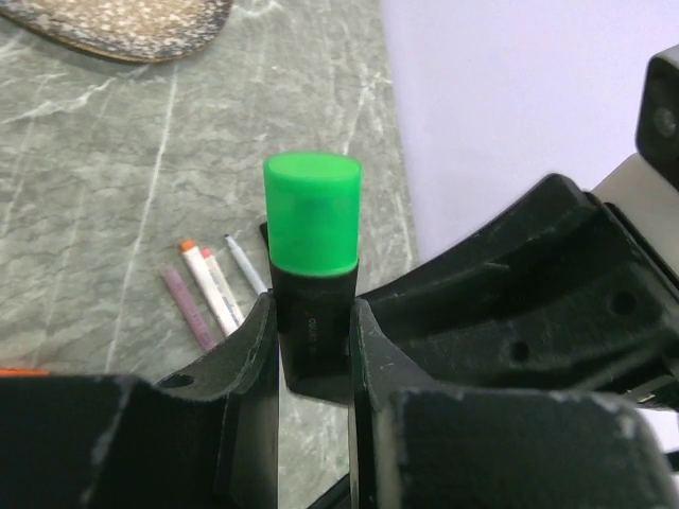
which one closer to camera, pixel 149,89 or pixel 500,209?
Pixel 149,89.

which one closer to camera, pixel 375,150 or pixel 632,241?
Pixel 632,241.

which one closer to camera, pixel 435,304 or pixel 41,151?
Pixel 435,304.

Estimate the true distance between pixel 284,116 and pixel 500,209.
35.3cm.

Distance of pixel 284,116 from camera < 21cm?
No.

